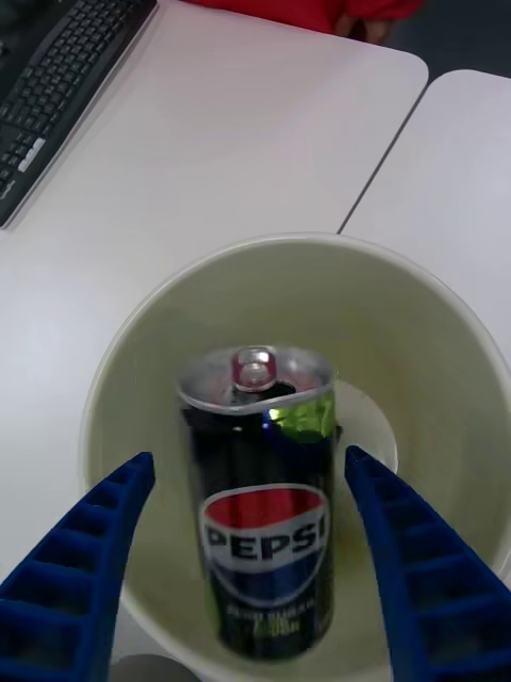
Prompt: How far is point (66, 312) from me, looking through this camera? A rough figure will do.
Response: Around 51 centimeters.

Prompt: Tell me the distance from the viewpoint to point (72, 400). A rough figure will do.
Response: It's about 48 centimeters away.

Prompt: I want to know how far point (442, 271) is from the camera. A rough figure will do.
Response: The camera is 43 centimeters from point (442, 271).

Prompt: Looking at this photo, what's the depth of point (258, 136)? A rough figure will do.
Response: 53 centimeters from the camera.

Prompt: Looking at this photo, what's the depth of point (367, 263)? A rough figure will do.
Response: About 21 centimeters.

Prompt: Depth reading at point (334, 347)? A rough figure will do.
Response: That's 30 centimeters.

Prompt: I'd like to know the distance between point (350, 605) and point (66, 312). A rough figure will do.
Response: I get 44 centimeters.

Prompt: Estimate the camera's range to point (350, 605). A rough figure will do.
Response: About 22 centimeters.

